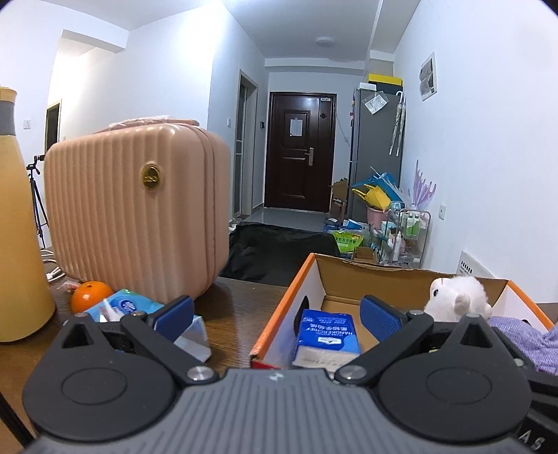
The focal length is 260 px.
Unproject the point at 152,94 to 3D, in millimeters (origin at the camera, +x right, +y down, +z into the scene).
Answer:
(-1372, -1523, 2332)

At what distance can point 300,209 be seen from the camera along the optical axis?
461.2 cm

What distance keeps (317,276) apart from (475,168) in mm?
1231

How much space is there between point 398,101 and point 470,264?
2.065 meters

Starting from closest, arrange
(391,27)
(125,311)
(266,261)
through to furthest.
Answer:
(125,311), (266,261), (391,27)

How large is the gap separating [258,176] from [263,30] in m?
2.301

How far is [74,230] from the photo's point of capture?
29.8 centimetres

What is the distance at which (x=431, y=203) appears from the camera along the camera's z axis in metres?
1.629

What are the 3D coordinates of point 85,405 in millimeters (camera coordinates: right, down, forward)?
(-44, 39, 37)

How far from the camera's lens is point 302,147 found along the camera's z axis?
4.307m

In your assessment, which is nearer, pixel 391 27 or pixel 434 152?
pixel 434 152

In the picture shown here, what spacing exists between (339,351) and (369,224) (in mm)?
2471

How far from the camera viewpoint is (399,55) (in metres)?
2.337

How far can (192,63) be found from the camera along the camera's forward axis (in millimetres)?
2181

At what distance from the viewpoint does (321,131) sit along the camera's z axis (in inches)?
163.94

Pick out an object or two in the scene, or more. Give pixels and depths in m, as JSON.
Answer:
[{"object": "pink suitcase", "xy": [136, 217], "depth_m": 0.270}, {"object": "cardboard box", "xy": [352, 275], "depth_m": 0.357}]

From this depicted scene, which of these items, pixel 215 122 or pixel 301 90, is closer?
pixel 215 122

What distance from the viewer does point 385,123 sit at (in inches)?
95.52
